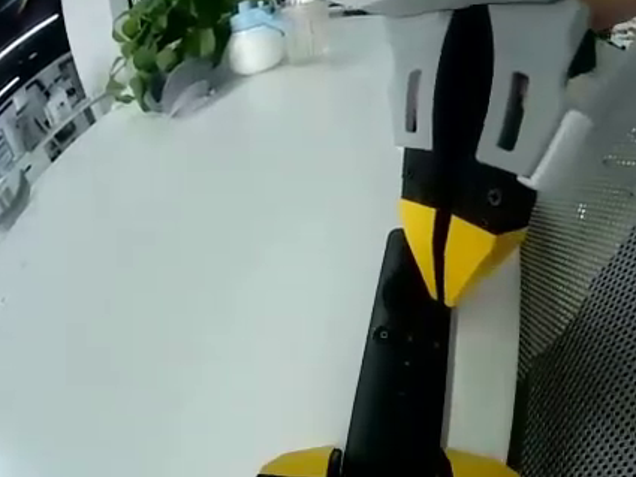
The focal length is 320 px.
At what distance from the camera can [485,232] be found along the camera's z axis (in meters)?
0.109

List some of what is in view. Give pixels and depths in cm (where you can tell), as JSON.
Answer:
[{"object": "potted plant", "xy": [181, 21]}, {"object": "long black remote", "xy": [398, 388], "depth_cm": 12.7}, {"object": "white table", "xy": [166, 298]}, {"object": "small white pot", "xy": [256, 44], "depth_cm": 55.2}]

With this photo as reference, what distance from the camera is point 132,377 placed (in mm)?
159

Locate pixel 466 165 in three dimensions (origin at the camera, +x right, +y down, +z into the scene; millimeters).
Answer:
(56, -30, 112)

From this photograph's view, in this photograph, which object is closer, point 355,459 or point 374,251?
point 355,459

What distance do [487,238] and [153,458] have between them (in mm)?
197

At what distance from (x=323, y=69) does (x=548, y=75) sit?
0.492 meters

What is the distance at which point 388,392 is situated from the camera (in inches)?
5.01

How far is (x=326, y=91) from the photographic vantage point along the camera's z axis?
0.400 m

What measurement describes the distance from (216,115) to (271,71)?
0.193 metres

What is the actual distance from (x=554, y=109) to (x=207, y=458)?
7.89 inches

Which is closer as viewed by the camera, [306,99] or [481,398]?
[481,398]

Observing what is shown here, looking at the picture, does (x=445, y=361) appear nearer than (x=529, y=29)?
No

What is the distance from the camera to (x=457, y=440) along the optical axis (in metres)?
0.106

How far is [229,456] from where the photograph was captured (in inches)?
4.75

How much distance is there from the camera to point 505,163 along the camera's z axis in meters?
0.095

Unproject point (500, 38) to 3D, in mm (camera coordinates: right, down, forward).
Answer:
(54, -70, 77)

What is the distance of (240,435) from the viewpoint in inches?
5.00
